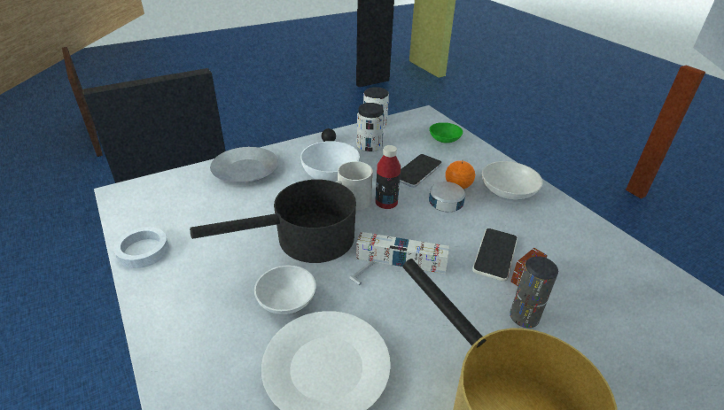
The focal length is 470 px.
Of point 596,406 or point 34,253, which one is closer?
point 596,406

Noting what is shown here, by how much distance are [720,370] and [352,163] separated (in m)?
0.802

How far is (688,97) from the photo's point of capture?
2.357 metres

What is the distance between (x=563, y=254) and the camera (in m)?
1.003

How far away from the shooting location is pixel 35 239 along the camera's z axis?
235.2 cm

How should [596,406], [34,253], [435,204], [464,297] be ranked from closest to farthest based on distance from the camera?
[596,406] < [464,297] < [435,204] < [34,253]

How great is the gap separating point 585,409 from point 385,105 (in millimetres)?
956

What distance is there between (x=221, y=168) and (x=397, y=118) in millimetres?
582

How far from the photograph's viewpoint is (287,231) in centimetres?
93.3

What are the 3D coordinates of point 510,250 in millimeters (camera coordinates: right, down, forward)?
(317, 96, 998)

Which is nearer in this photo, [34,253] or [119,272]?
[119,272]

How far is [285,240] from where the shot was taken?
956 mm

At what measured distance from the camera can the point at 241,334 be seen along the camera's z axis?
82.1cm

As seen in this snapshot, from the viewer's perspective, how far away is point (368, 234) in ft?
3.183

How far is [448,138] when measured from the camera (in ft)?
4.377

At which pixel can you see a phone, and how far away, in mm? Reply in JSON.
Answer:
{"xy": [495, 254], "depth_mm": 986}

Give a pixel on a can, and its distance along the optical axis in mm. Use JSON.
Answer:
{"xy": [447, 197], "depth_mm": 1100}

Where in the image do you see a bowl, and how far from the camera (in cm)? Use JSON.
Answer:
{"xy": [446, 132], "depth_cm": 141.1}

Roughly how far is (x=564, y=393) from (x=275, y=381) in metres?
0.448

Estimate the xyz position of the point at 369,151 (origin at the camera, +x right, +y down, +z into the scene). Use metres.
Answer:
(0.023, -0.150, 1.321)
